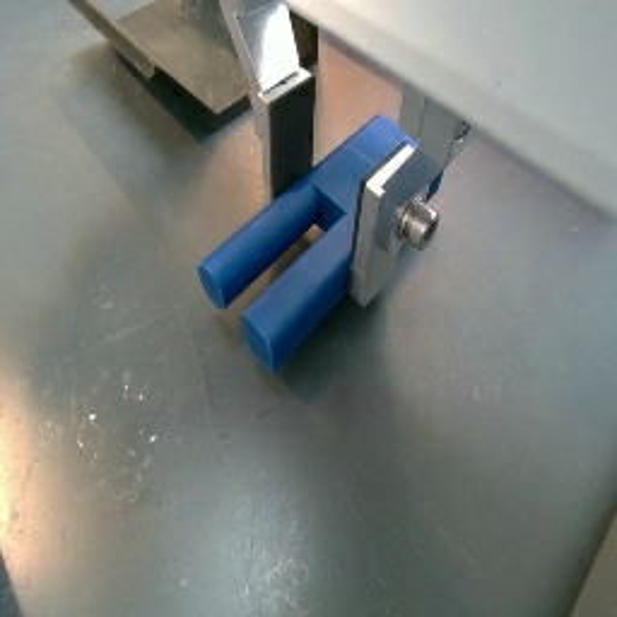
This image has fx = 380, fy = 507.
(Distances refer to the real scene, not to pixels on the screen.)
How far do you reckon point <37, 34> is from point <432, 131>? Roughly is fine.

It's about 12 in.

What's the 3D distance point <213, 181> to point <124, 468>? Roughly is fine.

Roughly 4 in in a straight line.

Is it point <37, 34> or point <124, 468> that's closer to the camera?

Looks like point <124, 468>.

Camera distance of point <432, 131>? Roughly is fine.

It's about 4 in away.

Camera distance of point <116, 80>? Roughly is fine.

Approximately 9 in.

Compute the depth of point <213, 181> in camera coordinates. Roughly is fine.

Point <213, 181> sits about 7 in away.

